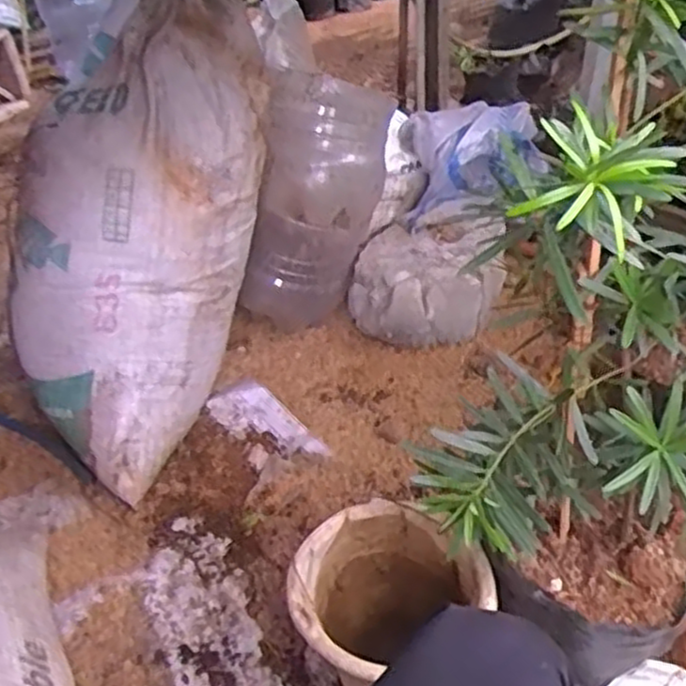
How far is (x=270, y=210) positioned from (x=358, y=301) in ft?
0.85

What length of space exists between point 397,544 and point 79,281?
562 millimetres

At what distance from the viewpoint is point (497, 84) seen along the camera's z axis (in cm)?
207.5

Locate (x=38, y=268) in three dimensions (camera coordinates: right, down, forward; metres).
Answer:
(-0.430, -0.106, 1.070)

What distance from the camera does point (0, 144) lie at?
82.74 inches

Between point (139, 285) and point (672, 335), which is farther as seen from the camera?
point (139, 285)

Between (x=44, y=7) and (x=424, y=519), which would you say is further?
(x=44, y=7)

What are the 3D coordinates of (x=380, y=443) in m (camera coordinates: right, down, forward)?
(0.059, 0.159, 1.187)

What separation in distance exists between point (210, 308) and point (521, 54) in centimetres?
141.6

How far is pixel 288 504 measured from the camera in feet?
3.58

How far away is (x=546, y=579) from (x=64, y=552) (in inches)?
25.73

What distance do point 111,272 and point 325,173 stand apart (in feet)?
1.29

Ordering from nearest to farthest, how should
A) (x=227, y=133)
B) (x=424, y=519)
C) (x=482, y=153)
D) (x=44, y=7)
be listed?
1. (x=424, y=519)
2. (x=227, y=133)
3. (x=482, y=153)
4. (x=44, y=7)

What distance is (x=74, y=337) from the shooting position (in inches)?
43.83

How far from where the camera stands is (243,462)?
117.3cm

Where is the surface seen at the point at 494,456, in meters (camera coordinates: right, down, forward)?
(0.129, 0.096, 0.632)

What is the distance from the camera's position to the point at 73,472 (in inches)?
45.39

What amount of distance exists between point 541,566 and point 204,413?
637 millimetres

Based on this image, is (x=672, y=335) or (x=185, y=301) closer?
(x=672, y=335)

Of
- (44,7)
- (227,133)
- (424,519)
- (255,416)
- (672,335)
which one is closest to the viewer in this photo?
(672,335)

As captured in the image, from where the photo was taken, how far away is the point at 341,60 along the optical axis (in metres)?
2.27

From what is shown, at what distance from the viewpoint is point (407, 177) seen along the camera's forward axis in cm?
149.1

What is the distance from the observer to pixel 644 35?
0.52 meters
